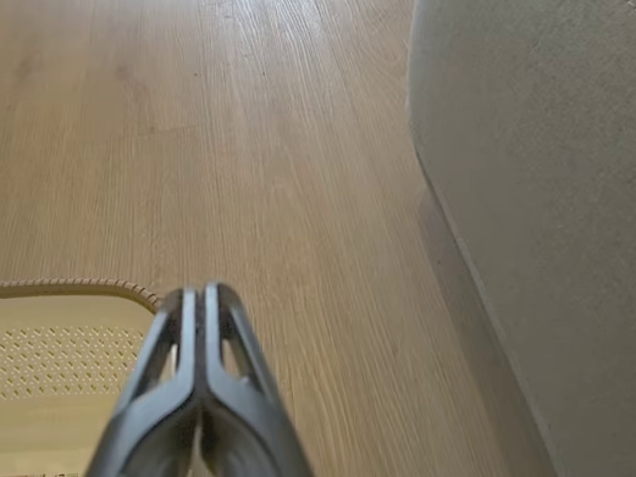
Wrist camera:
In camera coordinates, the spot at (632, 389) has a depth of 29cm.
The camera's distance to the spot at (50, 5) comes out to 99cm.
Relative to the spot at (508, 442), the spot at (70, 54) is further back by 38cm.
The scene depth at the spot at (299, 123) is 75cm.
